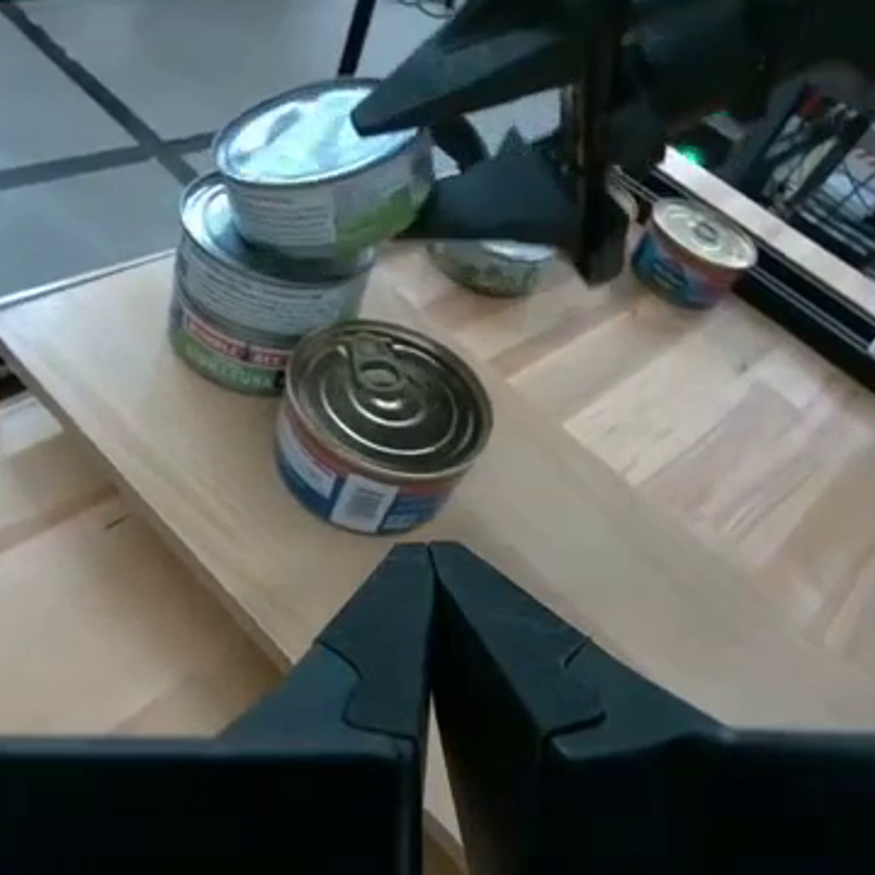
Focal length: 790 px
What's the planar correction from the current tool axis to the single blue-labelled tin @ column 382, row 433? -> 0.3 centimetres to the left / 4.3 centimetres down.
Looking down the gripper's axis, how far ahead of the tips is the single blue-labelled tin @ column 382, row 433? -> 18.6 centimetres.
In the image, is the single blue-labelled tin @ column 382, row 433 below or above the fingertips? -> Above.
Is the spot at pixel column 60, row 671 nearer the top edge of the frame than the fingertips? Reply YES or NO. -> NO.
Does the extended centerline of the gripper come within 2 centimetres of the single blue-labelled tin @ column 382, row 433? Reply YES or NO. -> NO.
